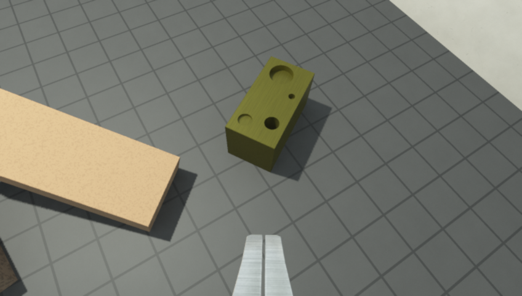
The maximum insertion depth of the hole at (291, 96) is 0.7 cm.
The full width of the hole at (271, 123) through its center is 1.7 cm.
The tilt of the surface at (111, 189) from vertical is 75°.
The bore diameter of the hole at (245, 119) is 1.6 cm.
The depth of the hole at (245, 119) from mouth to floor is 0.4 cm.
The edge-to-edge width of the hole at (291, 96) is 0.8 cm.
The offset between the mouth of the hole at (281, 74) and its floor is 0.9 cm.
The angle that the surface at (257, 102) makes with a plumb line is 90°.
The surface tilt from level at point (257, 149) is 90°.
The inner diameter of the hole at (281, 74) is 3.0 cm.
